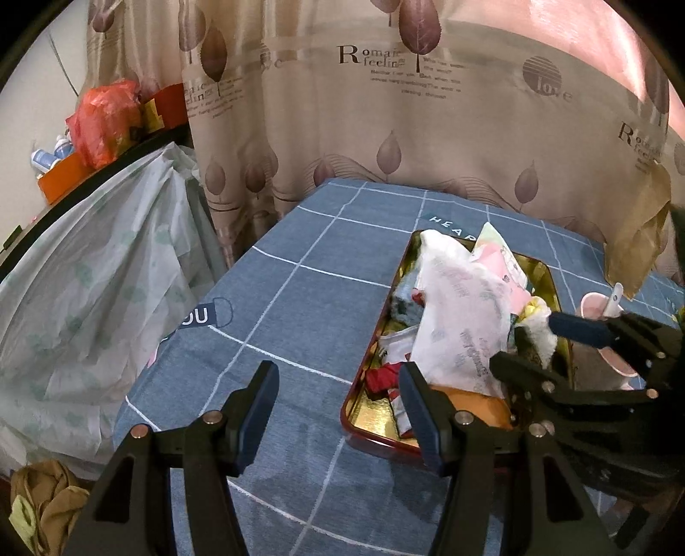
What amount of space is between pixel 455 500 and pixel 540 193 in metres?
0.553

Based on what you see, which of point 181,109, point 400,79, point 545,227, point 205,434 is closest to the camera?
point 205,434

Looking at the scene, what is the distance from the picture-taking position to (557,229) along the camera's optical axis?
1.210ft

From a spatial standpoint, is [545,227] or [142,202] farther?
[142,202]

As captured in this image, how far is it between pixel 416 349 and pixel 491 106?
0.444 m

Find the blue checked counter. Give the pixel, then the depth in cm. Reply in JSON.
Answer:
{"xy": [300, 300], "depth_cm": 28.9}

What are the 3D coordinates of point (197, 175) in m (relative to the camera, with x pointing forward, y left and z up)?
(0.576, 0.375, 0.316)

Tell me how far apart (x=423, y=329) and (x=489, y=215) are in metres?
0.371

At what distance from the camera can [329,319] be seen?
26.8 centimetres

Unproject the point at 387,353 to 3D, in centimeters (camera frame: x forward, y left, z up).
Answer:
(20.8, -4.0, -4.8)

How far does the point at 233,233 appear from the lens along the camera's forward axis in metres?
0.622

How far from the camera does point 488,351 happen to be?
0.479ft

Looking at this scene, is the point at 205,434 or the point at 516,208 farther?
the point at 516,208

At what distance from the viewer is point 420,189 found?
0.471 metres

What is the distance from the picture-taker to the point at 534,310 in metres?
0.173

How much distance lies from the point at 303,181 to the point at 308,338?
1.400 ft

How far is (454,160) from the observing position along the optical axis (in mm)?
412

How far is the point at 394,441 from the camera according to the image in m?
0.136
